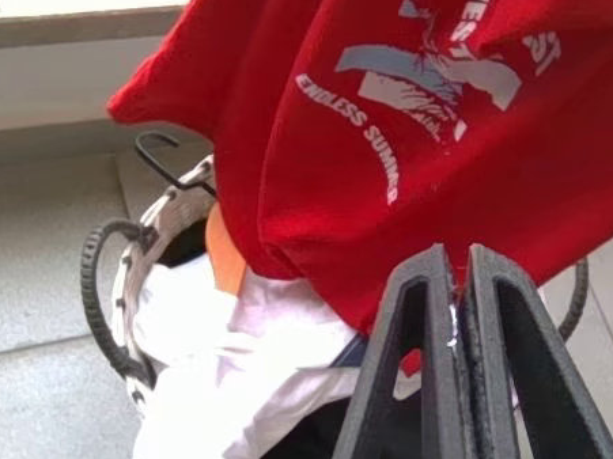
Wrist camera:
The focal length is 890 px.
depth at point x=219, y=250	78.2 cm
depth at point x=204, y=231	83.3 cm
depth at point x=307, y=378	72.5 cm
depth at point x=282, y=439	76.8 cm
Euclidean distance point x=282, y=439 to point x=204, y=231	20.6 cm
